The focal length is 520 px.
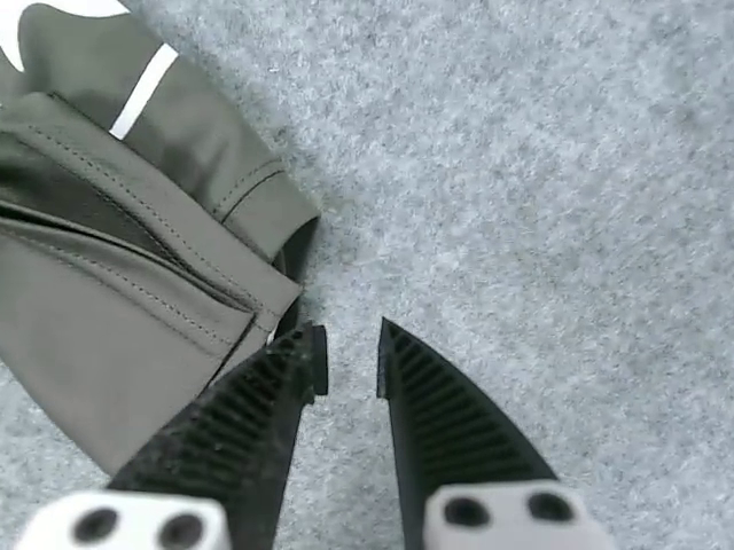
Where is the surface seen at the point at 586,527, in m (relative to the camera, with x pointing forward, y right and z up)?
(0.071, 0.031, -0.035)

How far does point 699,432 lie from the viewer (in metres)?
0.233

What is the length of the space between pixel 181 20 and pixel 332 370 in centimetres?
13.9

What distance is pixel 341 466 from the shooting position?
0.229m

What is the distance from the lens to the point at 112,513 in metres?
0.073

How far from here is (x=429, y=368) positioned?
0.372 ft

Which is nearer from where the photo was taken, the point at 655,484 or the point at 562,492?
the point at 562,492

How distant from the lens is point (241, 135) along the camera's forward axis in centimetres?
17.7

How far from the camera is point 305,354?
12.1 cm

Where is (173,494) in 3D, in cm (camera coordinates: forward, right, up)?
(7.8, -2.8, -3.4)

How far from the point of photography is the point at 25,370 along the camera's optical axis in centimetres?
17.6

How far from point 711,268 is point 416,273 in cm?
11.8

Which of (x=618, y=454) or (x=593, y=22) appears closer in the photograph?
(x=593, y=22)

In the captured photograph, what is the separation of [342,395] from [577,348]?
0.100 m

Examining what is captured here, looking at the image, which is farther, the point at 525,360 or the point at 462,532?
the point at 525,360

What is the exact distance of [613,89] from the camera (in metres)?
0.185

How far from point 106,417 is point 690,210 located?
227 millimetres

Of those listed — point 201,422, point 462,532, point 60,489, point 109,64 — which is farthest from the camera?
point 60,489

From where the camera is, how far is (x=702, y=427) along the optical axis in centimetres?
23.2

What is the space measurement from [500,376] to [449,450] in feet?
0.454

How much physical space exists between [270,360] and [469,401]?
4.5 cm

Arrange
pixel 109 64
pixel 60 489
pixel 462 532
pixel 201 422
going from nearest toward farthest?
pixel 462 532
pixel 201 422
pixel 109 64
pixel 60 489

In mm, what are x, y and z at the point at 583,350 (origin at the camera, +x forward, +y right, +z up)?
(217, 93, -34)
